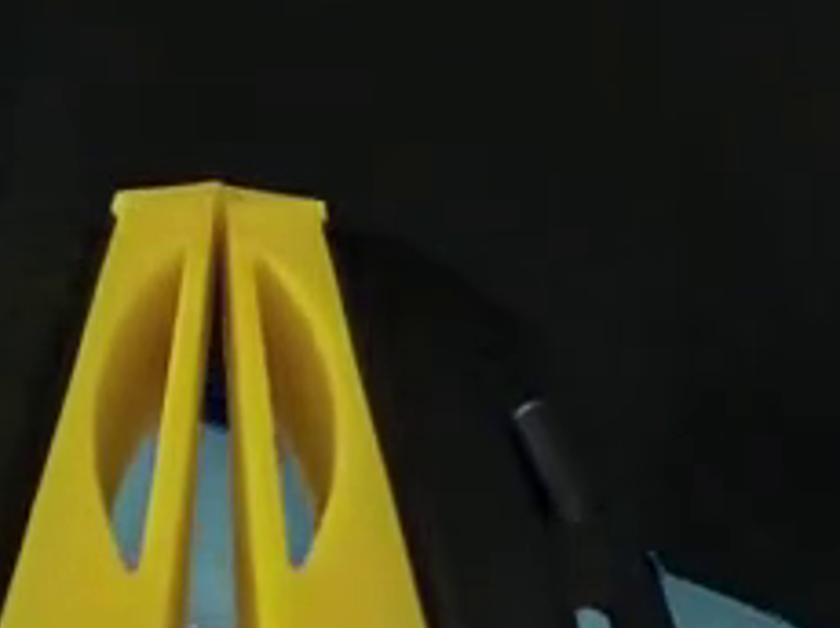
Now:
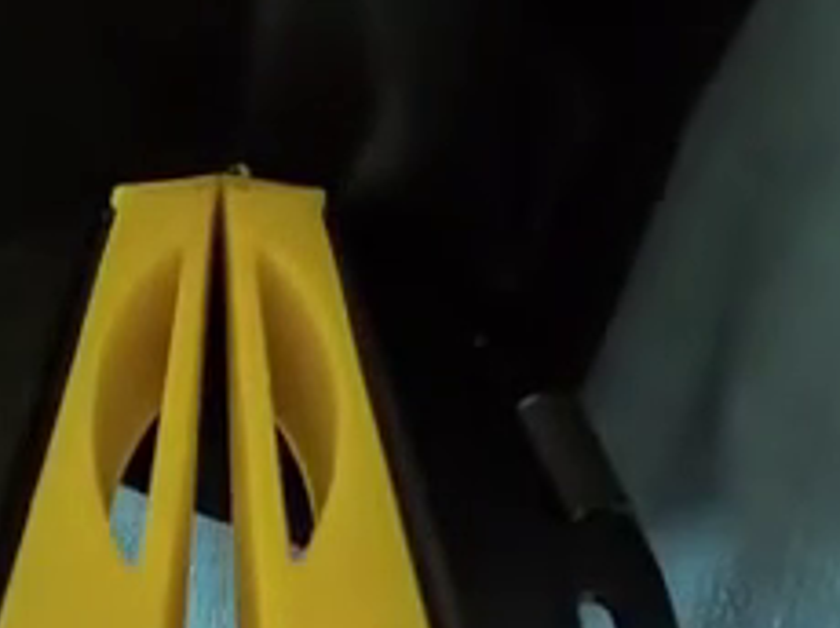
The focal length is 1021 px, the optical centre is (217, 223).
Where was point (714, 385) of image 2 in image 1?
out of view
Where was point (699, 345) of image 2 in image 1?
out of view
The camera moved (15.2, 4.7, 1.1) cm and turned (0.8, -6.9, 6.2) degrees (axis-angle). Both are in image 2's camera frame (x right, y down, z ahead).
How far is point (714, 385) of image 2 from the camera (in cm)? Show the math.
In image 1: out of view, so can't triangulate
Estimated depth ~ 20.3 cm
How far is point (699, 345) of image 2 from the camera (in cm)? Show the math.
In image 1: out of view, so can't triangulate
Estimated depth ~ 20.7 cm
